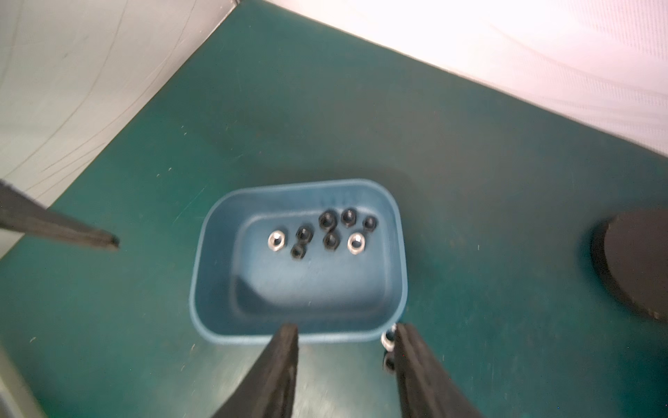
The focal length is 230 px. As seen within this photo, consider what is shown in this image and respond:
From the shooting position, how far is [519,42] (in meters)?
0.331

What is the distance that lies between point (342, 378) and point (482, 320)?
184mm

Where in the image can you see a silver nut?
(387, 340)

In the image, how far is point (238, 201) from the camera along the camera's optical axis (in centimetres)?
31.9

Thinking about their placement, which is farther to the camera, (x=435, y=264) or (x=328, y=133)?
(x=328, y=133)

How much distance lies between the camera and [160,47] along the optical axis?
46.1 centimetres

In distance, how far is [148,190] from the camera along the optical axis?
15.86 inches

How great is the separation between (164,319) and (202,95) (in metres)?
0.381

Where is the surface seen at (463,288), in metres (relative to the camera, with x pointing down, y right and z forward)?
(0.101, 0.161, 0.304)

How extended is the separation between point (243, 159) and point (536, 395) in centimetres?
49.4

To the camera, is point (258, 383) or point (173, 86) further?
point (173, 86)

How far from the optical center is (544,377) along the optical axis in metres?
0.265

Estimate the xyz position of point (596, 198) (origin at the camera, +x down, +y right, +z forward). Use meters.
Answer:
(-0.008, 0.357, 0.325)

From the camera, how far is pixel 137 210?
0.391 meters

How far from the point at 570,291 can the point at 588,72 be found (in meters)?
0.269

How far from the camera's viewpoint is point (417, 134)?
15.31 inches

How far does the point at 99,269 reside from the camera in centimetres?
36.3
